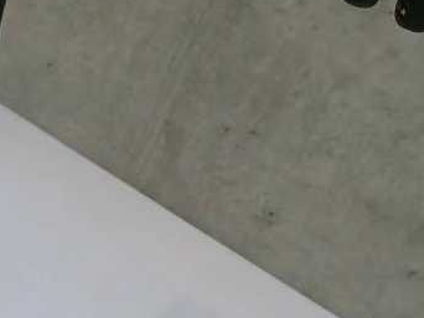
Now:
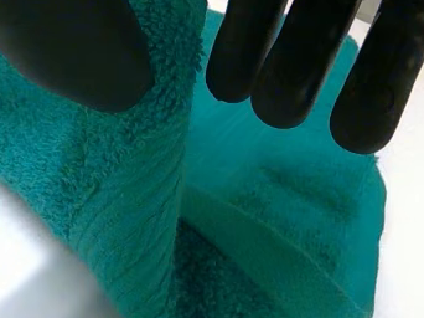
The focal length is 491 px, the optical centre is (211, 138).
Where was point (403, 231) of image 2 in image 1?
out of view
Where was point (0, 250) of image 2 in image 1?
out of view
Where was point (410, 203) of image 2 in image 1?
out of view
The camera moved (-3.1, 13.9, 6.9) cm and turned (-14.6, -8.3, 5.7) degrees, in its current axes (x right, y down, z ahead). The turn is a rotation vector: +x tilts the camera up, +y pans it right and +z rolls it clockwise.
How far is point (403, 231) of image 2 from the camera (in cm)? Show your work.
Same point in image 1: out of view, so can't triangulate
Depth ≈ 24.5 cm
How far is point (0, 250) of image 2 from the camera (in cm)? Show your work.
Same point in image 1: out of view, so can't triangulate
Depth ≈ 15.7 cm
